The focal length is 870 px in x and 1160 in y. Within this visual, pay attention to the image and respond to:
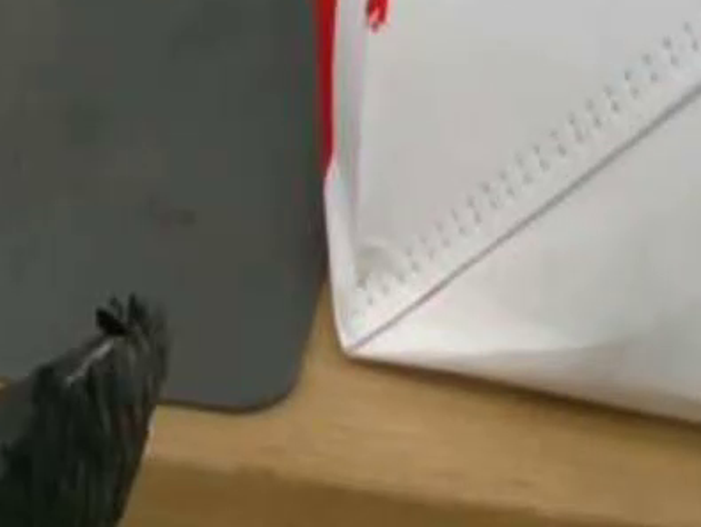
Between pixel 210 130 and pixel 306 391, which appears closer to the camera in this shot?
pixel 306 391

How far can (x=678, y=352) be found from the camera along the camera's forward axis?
20.5cm

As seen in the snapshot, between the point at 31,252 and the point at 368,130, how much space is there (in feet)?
0.36

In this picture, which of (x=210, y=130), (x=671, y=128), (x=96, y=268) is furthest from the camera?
(x=210, y=130)

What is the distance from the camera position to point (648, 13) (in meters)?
0.19

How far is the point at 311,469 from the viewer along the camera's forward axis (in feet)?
0.67

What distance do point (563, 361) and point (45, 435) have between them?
0.15 meters

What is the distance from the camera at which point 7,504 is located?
9.1 cm

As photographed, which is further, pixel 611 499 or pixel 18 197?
pixel 18 197

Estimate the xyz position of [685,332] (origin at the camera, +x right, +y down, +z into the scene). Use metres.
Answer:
(0.082, 0.013, 0.204)

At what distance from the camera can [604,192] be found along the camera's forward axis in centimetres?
20.3

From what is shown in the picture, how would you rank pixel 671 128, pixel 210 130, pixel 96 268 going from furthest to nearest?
pixel 210 130, pixel 96 268, pixel 671 128

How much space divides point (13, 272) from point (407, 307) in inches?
4.51

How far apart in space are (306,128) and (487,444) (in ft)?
0.56

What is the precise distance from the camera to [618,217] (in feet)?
0.67

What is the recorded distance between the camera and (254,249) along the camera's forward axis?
0.920 ft

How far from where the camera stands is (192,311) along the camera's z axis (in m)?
0.25

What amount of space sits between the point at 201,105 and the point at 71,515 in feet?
0.90

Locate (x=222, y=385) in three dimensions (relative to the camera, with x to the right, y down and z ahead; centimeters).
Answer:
(-3.1, 2.3, 22.3)

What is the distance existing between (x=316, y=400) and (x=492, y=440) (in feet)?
0.15

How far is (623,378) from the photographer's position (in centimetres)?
21.2

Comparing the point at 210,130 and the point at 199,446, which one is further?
the point at 210,130

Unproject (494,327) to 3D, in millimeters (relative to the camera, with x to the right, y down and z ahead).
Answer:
(37, 12, 220)
